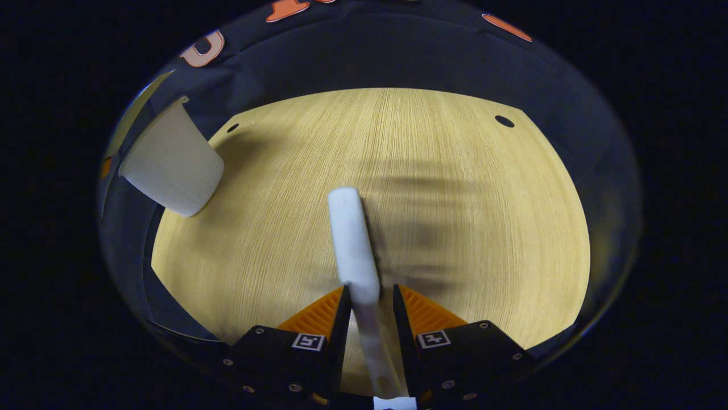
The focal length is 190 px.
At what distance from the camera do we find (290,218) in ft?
0.729

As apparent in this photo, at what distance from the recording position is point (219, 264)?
20.0 cm

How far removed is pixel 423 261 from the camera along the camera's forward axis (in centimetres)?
18.1

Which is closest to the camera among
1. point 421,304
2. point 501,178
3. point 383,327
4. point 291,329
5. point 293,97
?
point 291,329

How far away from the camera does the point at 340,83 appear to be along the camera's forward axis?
362mm

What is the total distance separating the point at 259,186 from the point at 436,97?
42.8cm

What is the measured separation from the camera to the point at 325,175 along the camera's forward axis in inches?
9.74

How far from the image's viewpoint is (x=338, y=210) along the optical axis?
179mm

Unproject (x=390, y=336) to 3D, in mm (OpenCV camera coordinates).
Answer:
(26, 148, 144)

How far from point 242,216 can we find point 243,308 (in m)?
0.155

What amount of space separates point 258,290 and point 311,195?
161 mm

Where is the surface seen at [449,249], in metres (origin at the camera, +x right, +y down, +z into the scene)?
(0.094, 0.050, 0.184)

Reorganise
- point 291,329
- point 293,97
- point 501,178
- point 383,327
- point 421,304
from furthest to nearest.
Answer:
point 293,97
point 501,178
point 383,327
point 421,304
point 291,329

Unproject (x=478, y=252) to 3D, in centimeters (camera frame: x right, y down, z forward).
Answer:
(13.1, 5.6, 17.6)

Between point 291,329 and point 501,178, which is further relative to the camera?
point 501,178

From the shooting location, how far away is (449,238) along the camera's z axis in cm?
18.9

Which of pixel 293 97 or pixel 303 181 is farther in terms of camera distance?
pixel 293 97

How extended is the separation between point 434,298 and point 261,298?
0.203m

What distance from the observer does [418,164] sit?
240 millimetres

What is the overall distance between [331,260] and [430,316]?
0.129m

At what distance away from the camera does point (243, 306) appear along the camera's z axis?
0.170 meters

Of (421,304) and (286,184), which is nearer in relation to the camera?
(421,304)

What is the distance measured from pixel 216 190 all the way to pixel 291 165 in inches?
7.22
